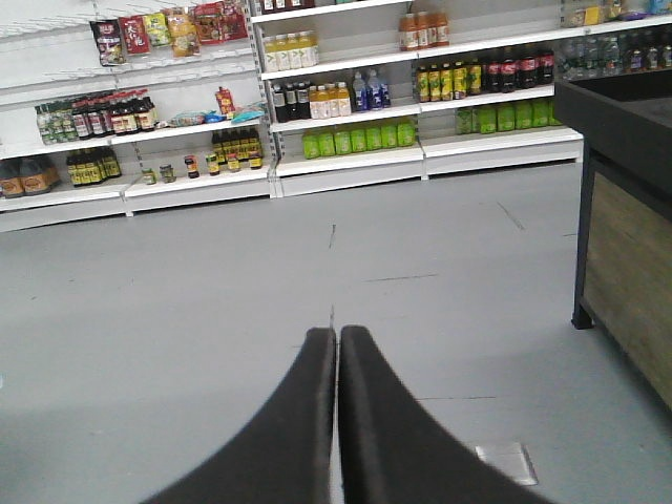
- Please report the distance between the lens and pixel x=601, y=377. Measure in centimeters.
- 141.5 centimeters from the camera.
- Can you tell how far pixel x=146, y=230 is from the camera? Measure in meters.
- Maybe 2.945 meters.
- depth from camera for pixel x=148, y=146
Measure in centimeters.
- It's about 343.4 centimeters away.
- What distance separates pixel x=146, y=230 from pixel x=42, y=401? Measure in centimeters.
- approx 141.5 centimeters
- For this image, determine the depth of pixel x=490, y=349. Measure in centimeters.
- Looks like 158.4 centimeters.
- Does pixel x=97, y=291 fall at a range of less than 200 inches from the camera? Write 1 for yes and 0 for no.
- 1
